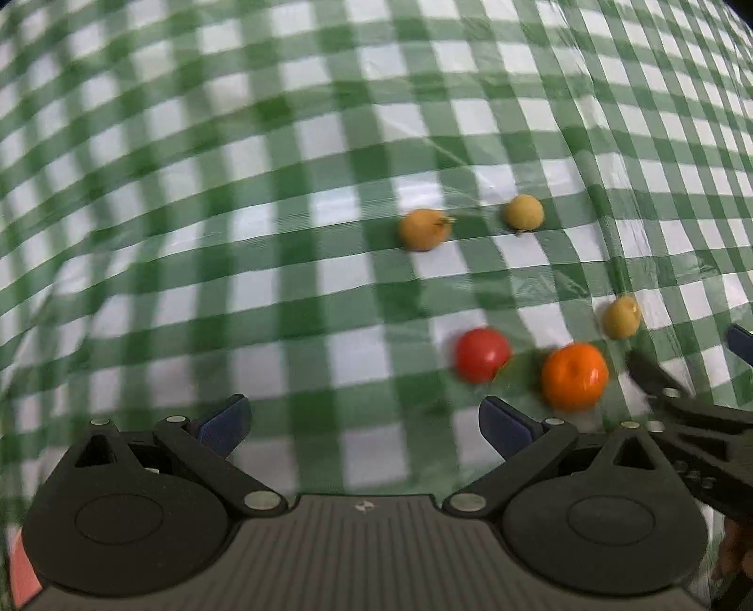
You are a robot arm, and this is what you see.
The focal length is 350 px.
Of the two, the checked cloth and the red tomato, the one nearest the camera is the red tomato.
The direct distance between the red tomato located at x=482, y=361 and the checked cloth located at x=235, y=188 works out to 22cm.
To grasp the red tomato, the gripper must open about 3cm.
The distance from the camera to the orange fruit is 16cm.
